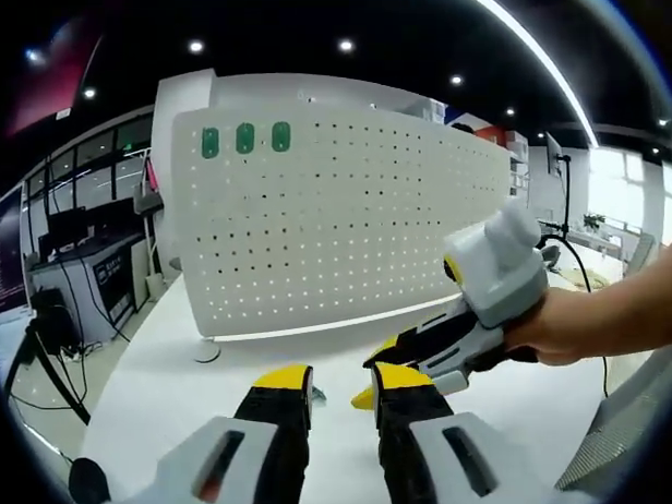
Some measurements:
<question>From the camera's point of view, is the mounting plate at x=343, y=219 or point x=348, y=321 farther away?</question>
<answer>point x=348, y=321</answer>
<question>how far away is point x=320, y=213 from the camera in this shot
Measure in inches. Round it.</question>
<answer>about 13 inches</answer>
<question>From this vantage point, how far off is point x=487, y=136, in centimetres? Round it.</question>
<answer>about 340 centimetres</answer>
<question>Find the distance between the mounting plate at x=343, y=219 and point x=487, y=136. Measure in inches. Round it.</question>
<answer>about 189 inches</answer>
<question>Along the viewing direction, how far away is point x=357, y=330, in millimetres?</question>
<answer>about 387 millimetres</answer>
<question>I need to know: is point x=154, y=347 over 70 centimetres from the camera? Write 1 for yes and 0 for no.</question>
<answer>0</answer>
